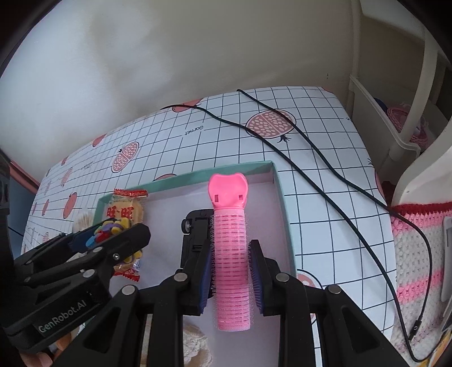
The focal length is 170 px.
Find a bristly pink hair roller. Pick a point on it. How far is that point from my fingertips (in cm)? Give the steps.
Where the fingertips would meet: pixel (229, 246), depth ≈ 12.9 cm
Bristly pink hair roller: pixel (228, 191), depth ≈ 11.7 cm
Forward = object depth - fingertip depth = 11.7 - 12.9 = -1.2 cm
Right of the fingertips ≈ -0.1 cm
Down from the fingertips ≈ -4.1 cm
Straight-line distance = √(forward² + right² + down²) = √((-1.2)² + (-0.1)² + (-4.1)²) = 4.3 cm
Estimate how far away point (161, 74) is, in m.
0.30
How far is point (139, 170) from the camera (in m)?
0.24
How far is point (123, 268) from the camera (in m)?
0.14
